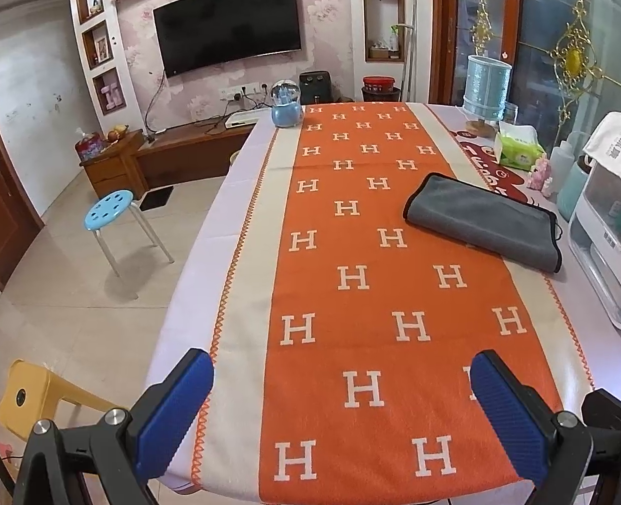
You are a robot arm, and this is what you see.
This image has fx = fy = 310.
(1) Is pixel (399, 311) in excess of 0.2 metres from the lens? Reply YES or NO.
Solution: YES
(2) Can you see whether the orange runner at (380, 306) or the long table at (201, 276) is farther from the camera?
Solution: long table
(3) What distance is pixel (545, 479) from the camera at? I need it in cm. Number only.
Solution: 4.1
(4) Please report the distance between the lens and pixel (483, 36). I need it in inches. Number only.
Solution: 37.2
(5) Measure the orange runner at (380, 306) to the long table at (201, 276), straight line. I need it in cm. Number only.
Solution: 29.4
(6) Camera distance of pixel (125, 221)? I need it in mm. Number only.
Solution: 2086
